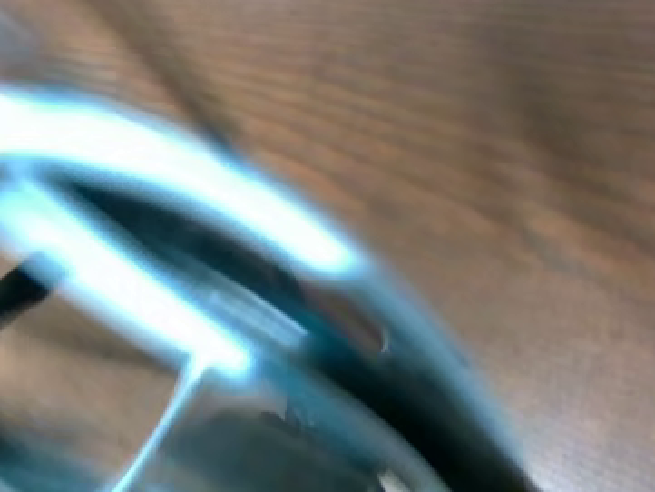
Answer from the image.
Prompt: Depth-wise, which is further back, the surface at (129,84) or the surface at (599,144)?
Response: the surface at (129,84)

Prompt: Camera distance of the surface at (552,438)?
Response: approx. 23.6 centimetres

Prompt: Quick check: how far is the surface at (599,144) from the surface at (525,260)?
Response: approx. 5.6 centimetres

